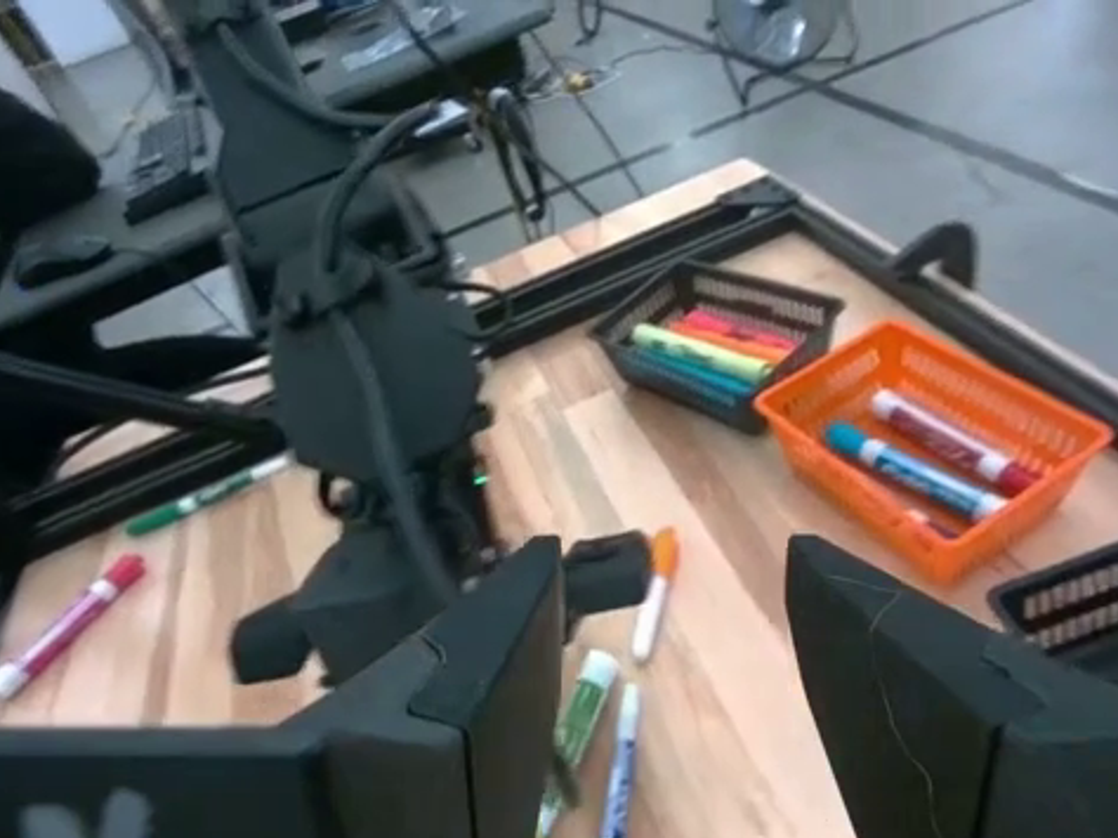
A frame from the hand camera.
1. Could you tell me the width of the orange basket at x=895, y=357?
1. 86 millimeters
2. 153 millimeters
2
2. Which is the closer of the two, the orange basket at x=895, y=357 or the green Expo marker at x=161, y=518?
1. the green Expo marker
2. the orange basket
2
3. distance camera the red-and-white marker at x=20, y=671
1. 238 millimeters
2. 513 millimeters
2
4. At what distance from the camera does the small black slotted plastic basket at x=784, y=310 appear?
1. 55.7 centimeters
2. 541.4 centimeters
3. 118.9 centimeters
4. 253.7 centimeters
1
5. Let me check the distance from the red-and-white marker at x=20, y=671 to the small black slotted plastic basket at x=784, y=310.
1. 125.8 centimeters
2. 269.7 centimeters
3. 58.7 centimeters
3
